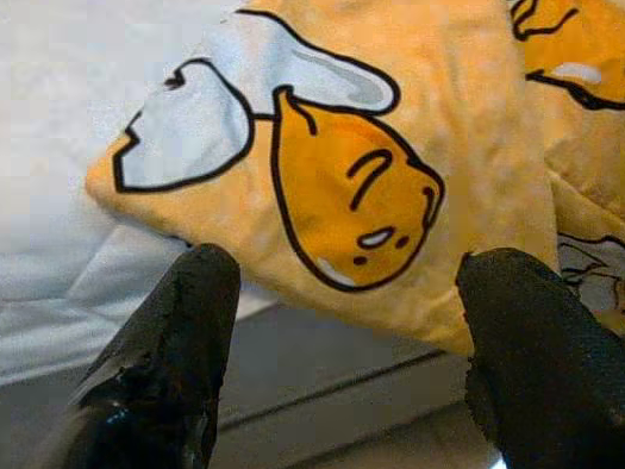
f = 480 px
### Looking at this photo, would you say the spot at pixel (397, 160) is nearer to the camera than the spot at pixel (552, 341)? (yes/no)
no

### How far off is the spot at pixel (24, 245) from whoever took this picture, in cm? Number only.
32.3

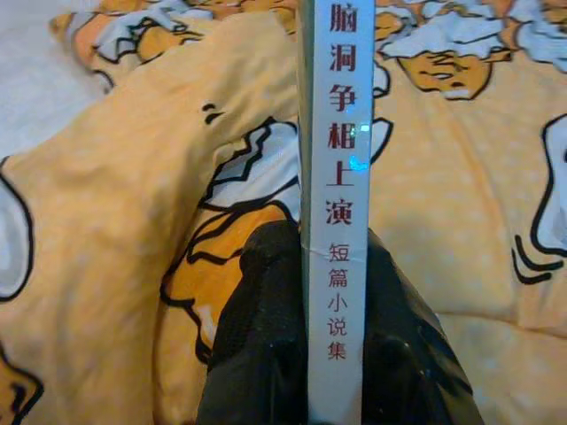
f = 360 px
### Looking at this photo, would you say the spot at pixel (508, 96) is nearer to the camera than the spot at pixel (494, 401)? (yes/no)
no

### How far off is the spot at pixel (434, 115) from whoever took this picture, in cm? Number only.
39.0

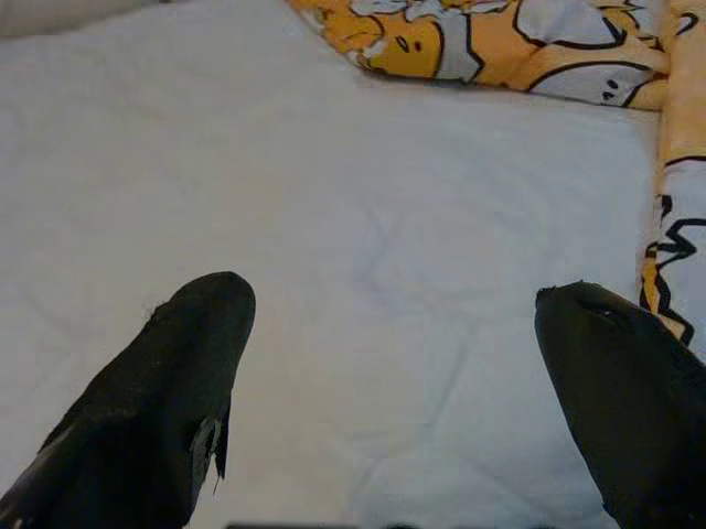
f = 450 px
### How far off is the spot at pixel (598, 149) from whoever took this picture, in cm? Number only.
41.3

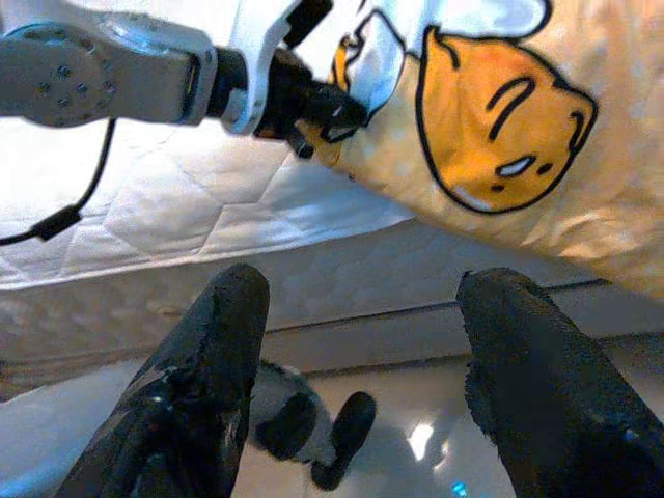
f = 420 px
### How far off is the spot at pixel (234, 197) from whoever took this picture, in cm? Number only.
41.1

